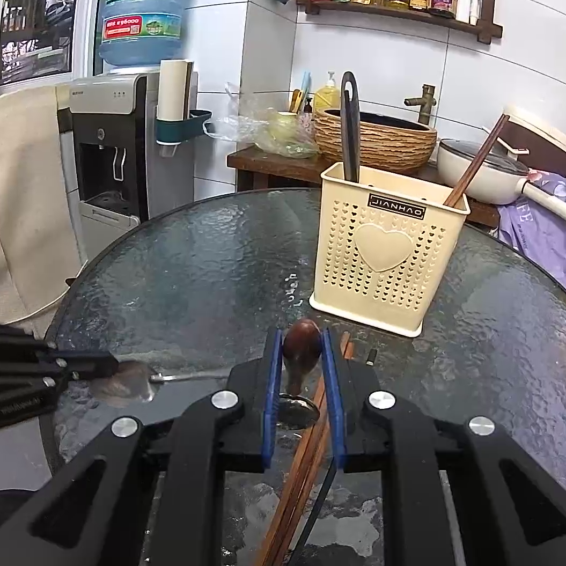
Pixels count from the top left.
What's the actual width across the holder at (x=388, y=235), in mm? 133 mm
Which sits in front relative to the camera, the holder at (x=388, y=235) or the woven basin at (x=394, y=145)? the holder
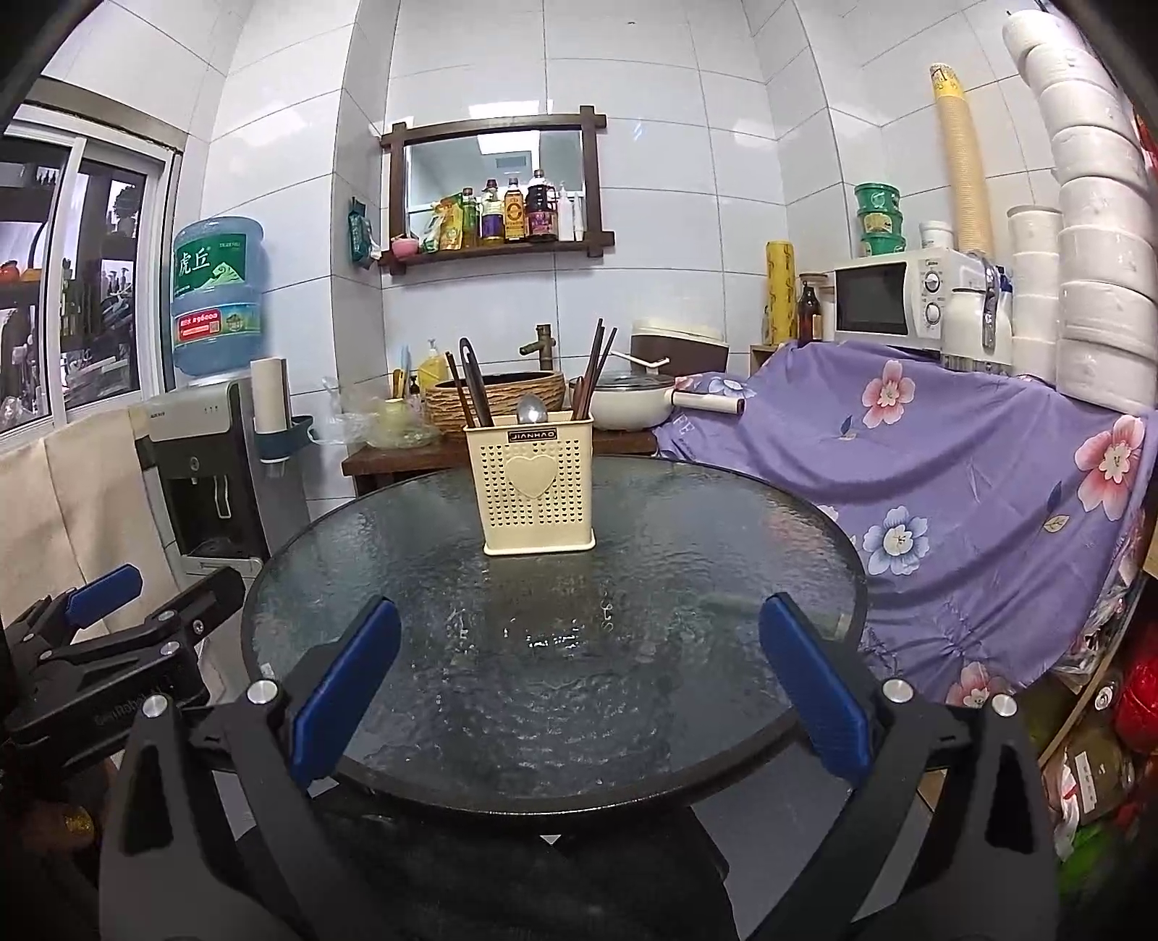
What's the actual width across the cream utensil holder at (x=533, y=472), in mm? 132 mm
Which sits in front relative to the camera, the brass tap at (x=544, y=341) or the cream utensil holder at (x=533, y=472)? the cream utensil holder
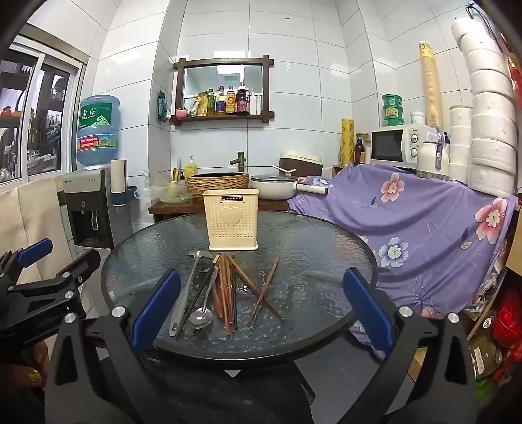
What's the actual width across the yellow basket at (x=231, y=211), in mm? 134 mm
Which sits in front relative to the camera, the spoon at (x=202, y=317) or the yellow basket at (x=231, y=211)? the spoon
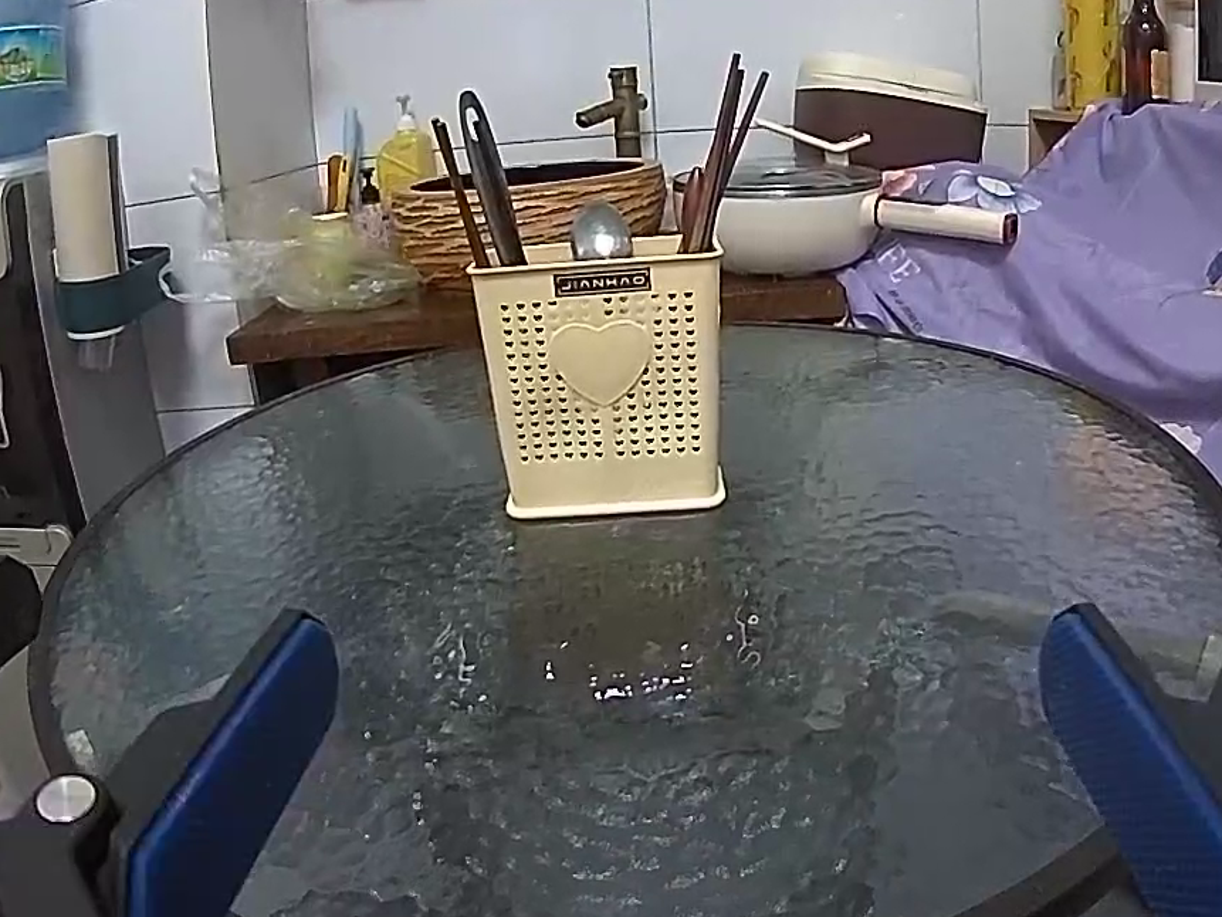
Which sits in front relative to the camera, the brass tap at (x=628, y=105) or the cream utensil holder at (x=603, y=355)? the cream utensil holder
